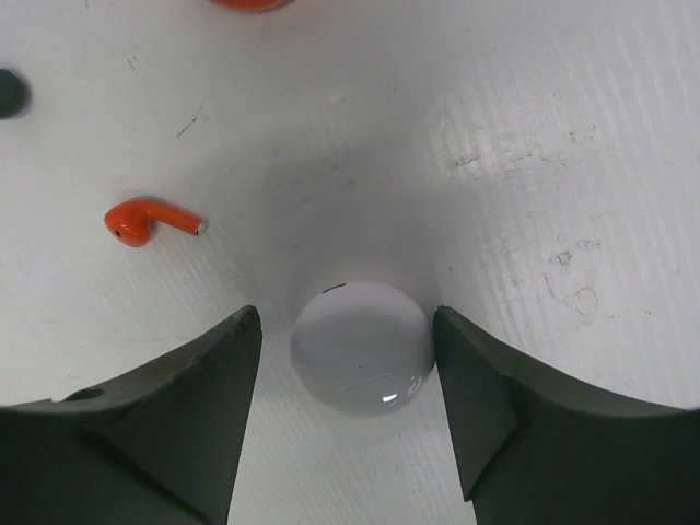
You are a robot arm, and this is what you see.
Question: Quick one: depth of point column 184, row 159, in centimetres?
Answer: The depth of point column 184, row 159 is 14.4cm.

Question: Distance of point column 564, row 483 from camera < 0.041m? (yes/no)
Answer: No.

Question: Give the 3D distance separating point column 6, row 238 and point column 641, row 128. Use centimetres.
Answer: The estimated distance from point column 641, row 128 to point column 6, row 238 is 22.4cm.

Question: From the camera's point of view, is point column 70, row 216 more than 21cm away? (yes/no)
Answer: No.

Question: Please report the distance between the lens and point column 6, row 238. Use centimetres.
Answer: Point column 6, row 238 appears at a camera distance of 16.0cm.

